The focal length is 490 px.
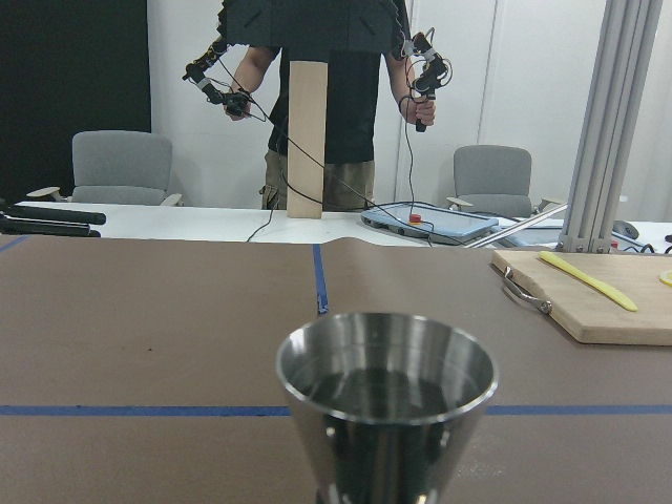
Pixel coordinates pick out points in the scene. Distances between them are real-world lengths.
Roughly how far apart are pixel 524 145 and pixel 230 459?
8.851 ft

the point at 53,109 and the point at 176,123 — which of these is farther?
the point at 176,123

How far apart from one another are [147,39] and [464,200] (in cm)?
168.0

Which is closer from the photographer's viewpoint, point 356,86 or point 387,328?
point 387,328

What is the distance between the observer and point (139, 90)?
225.8 centimetres

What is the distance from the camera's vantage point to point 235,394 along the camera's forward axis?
0.344 metres

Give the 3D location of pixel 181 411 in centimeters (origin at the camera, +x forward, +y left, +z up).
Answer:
(32.2, 10.2, -10.3)

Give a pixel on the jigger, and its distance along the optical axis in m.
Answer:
(386, 399), 0.239 m

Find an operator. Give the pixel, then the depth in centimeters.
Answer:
(352, 116), 156.3 centimeters

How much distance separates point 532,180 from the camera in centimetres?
271.0

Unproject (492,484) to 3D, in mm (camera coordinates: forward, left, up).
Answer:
(272, -87, -128)

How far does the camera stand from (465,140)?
8.552 ft

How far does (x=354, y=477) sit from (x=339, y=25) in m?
1.176

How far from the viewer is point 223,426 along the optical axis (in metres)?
0.309

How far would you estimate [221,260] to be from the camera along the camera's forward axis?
618 millimetres

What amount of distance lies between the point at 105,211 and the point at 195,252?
0.751 m

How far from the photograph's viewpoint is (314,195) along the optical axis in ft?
4.248

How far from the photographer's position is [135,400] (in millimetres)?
330

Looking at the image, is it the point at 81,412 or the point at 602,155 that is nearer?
the point at 81,412
